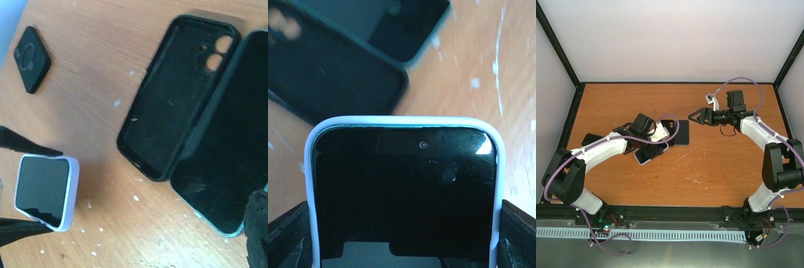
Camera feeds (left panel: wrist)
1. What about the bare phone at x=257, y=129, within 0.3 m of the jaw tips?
Yes.
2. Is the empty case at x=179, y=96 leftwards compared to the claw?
No.
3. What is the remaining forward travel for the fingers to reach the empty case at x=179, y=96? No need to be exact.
Looks like 17 cm.
